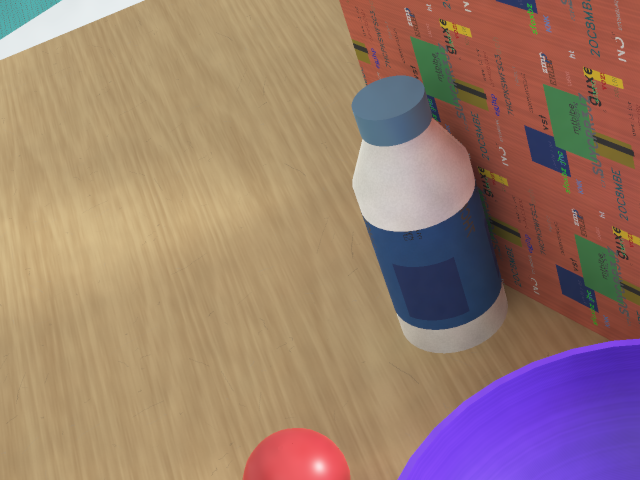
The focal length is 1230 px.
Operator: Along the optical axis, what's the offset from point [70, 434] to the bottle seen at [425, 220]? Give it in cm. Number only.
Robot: -7.9
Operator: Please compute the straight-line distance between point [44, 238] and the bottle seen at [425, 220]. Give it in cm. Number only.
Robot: 29.1
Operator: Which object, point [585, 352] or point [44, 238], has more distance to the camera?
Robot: point [44, 238]
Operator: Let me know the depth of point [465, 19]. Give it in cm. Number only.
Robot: 46.5
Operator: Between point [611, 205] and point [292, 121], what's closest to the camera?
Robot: point [611, 205]
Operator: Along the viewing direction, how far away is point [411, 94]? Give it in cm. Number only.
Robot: 48.7
